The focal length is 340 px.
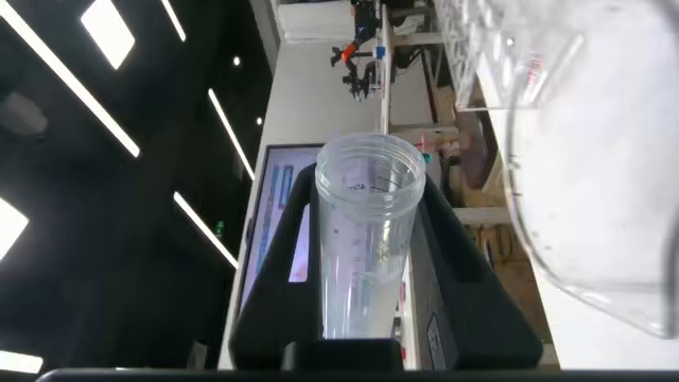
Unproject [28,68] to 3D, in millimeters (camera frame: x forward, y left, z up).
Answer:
(3060, 2754, 1095)

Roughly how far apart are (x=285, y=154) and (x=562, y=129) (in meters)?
3.389

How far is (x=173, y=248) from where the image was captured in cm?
466.5

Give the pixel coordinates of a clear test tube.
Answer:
(366,239)

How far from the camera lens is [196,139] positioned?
5110 millimetres

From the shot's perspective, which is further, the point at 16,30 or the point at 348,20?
the point at 348,20

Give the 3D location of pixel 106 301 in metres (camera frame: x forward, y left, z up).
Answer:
(3.745, 2.503, -1.234)

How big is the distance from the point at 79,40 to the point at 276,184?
8.294 feet

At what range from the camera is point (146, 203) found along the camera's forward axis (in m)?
4.278

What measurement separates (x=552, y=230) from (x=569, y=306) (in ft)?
0.198

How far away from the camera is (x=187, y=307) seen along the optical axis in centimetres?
490.6

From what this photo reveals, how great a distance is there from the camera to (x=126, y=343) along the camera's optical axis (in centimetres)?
399.4

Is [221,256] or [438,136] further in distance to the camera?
[221,256]

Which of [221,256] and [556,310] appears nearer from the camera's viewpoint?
[556,310]

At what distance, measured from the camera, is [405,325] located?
4.892ft

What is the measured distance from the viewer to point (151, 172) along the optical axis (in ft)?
14.219

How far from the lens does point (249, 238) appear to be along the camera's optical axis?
123.11 inches

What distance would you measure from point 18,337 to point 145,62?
3206 millimetres
